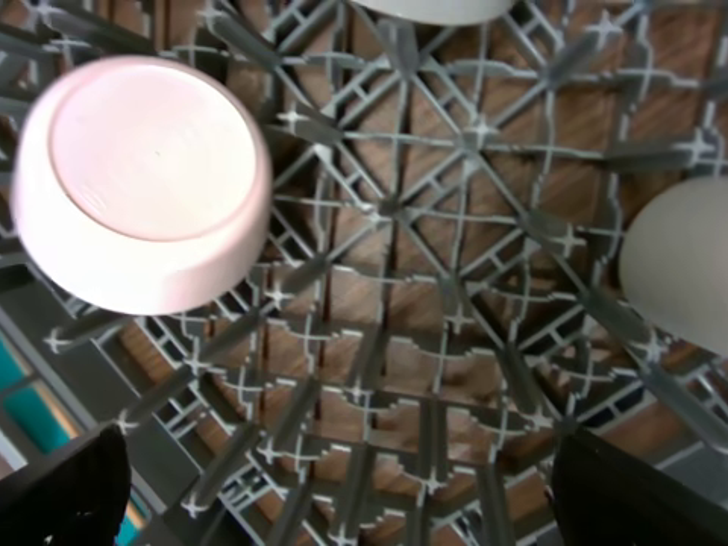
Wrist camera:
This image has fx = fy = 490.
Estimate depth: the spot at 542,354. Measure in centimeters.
Approximately 27.8 cm.
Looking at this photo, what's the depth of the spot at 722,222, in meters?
Estimated at 0.191 m.
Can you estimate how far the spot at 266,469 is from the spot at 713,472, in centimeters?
The distance is about 24.8 cm.
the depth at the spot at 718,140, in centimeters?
Estimated at 23.9 cm.
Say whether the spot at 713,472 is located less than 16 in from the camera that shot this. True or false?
true
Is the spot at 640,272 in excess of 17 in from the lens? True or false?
false
